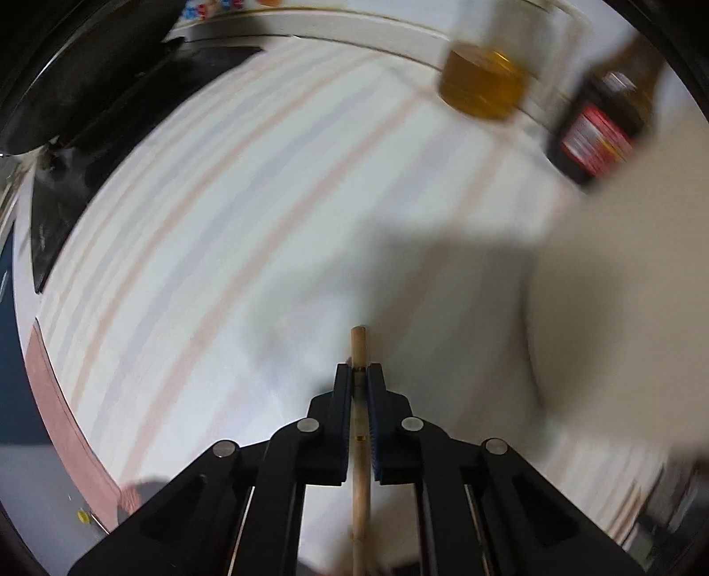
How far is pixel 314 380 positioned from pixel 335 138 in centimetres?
15.8

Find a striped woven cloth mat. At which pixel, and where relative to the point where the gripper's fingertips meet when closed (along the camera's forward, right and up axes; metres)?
(213, 231), offset (0.016, -0.088, 0.078)

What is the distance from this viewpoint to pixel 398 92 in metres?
0.184

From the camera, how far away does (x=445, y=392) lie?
125 mm

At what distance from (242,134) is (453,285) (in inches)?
7.43

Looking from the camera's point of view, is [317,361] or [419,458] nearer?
[419,458]

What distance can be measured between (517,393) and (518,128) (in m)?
0.225

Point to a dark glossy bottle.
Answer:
(607, 120)

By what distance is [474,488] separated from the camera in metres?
0.057

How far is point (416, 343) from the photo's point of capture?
13.2cm

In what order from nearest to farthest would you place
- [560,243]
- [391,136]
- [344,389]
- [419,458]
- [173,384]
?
[419,458]
[344,389]
[173,384]
[560,243]
[391,136]

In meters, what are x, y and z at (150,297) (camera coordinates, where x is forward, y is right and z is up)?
(0.136, -0.130, 0.003)

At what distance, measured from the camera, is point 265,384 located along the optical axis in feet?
0.411

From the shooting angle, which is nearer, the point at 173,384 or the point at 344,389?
the point at 344,389

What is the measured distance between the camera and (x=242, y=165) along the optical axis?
16.1cm

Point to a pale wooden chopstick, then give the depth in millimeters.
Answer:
(358, 350), 128 millimeters

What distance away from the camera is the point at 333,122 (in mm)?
172

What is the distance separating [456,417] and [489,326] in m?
0.052

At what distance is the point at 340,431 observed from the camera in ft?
0.239

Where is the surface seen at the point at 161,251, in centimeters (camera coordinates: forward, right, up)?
(14.4, -12.8, 3.3)
